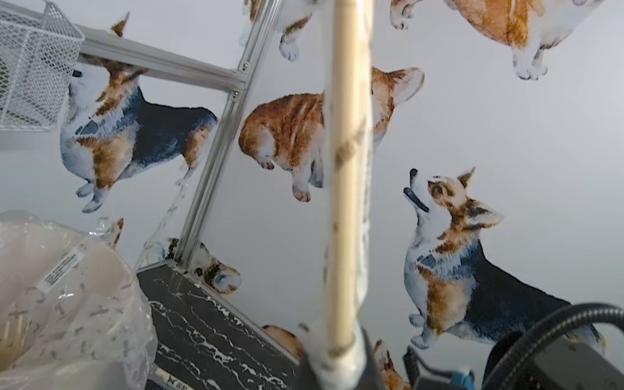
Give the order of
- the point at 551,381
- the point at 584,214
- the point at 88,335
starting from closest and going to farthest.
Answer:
the point at 551,381 < the point at 88,335 < the point at 584,214

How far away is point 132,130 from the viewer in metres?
0.683

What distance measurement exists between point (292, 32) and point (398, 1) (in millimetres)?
239

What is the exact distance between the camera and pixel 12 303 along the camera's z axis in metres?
0.395

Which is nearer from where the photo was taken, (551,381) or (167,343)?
(551,381)

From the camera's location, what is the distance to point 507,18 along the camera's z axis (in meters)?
0.603

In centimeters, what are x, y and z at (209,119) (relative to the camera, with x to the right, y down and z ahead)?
(-22.1, -15.8, 82.3)

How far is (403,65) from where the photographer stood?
696mm

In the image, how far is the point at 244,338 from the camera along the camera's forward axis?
0.779 metres

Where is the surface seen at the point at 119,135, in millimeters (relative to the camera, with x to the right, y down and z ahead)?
(-330, -101, 668)

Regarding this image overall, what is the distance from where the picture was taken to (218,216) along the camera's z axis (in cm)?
91.8

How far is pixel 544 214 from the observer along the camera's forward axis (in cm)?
60.9

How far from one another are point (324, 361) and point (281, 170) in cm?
76.4

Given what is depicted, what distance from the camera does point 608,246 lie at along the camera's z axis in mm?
571

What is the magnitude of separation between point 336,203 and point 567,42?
0.690 m

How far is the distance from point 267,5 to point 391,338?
69.0 centimetres

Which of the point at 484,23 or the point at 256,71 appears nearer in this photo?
the point at 484,23

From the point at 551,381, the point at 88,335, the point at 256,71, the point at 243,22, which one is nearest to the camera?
the point at 551,381

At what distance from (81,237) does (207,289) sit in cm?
48.3

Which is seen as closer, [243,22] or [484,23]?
[484,23]

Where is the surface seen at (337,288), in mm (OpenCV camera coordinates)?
(5, 16, 73)

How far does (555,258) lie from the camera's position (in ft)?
1.996

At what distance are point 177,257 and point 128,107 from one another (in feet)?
1.308
